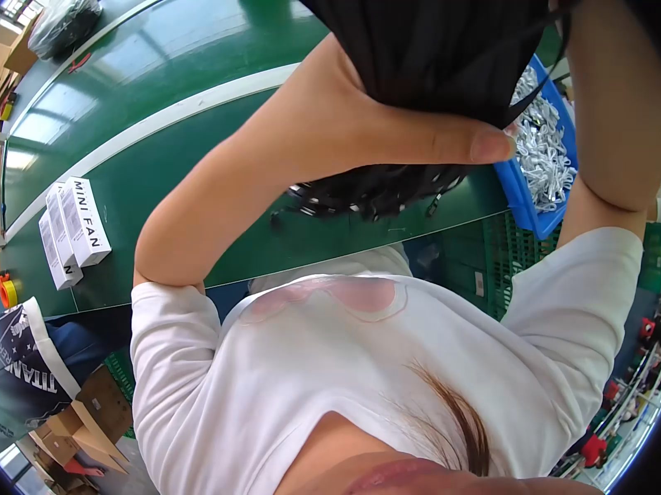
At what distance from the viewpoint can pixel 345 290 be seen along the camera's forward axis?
0.231 m

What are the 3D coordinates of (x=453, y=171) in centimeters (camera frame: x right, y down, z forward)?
(20.9, -12.5, 37.9)

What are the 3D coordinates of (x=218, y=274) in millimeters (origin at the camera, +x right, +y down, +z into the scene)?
(-183, 47, 388)

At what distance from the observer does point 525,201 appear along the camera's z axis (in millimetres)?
330

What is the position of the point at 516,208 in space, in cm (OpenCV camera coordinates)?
(34.4, -6.6, 37.2)

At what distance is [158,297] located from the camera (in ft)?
0.674

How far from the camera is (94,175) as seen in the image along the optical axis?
336 mm

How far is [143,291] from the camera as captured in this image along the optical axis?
21.0 centimetres

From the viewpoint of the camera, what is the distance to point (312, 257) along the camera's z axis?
15.33 inches

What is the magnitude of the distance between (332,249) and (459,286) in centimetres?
84.6

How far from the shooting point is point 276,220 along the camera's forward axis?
1.217 feet

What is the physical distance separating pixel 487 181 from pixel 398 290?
1.086ft

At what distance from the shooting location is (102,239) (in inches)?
13.43

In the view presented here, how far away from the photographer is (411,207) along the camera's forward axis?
386 millimetres

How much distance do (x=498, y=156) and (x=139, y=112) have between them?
0.546 meters
